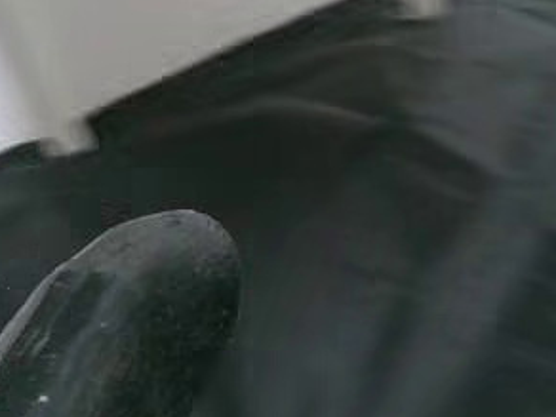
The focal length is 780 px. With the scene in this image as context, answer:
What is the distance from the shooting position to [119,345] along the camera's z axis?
2.78 inches

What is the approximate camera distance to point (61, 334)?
0.228ft

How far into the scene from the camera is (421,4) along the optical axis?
0.781m

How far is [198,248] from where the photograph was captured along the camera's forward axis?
0.298ft

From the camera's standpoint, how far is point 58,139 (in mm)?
732

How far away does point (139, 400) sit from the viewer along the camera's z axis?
72 mm
